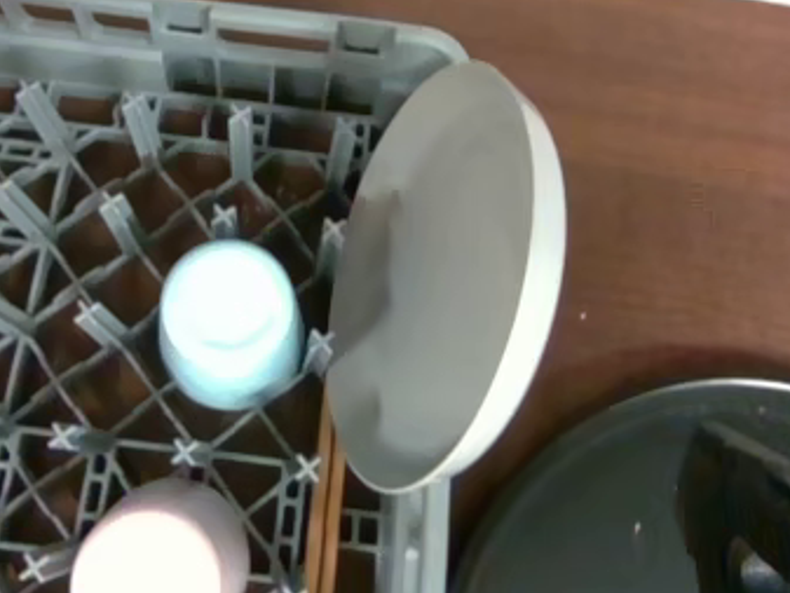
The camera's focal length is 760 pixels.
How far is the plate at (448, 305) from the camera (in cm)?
30.2
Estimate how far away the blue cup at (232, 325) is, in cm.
33.5
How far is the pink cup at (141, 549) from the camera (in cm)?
31.9
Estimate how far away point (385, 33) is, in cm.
39.3
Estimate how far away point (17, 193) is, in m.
0.37
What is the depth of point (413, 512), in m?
0.34
